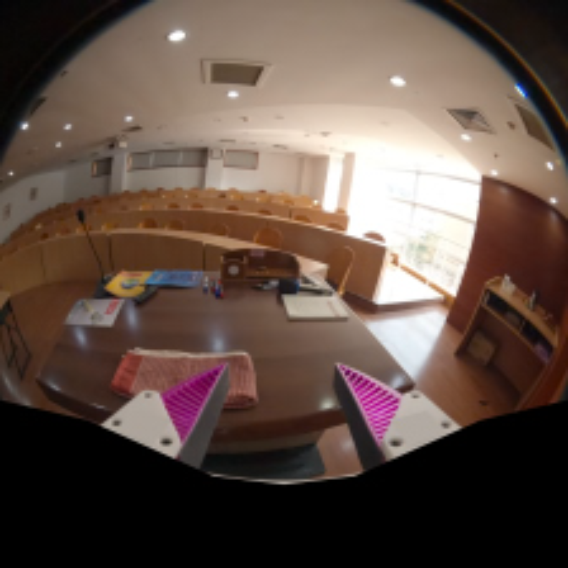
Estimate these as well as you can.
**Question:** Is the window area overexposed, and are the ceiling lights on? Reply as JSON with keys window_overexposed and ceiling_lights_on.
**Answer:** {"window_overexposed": true, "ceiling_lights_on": true}

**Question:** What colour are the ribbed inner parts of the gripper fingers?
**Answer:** Bright magenta

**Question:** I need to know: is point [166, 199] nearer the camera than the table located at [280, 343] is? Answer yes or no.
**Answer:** No.

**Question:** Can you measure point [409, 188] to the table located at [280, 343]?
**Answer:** 5.34 meters.

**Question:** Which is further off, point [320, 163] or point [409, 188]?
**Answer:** Point [320, 163].

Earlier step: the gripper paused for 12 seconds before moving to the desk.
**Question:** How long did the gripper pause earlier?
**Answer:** 12 seconds

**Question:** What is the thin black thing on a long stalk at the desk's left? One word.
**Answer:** Microphone

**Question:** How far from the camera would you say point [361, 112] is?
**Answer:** 1.83 meters.

